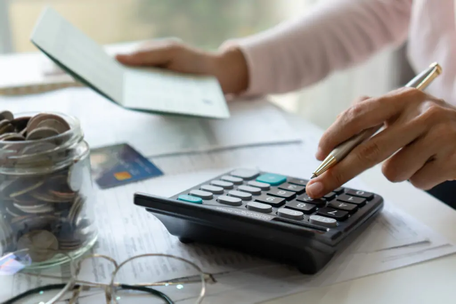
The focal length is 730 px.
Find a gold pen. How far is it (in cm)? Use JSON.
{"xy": [371, 131], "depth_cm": 52.1}
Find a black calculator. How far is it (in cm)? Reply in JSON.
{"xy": [265, 217], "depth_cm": 45.4}
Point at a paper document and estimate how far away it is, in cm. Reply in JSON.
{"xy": [124, 77], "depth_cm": 72.5}
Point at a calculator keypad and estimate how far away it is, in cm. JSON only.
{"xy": [279, 197], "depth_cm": 48.9}
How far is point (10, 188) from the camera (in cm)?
45.9
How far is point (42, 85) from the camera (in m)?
0.835
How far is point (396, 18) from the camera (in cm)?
82.2
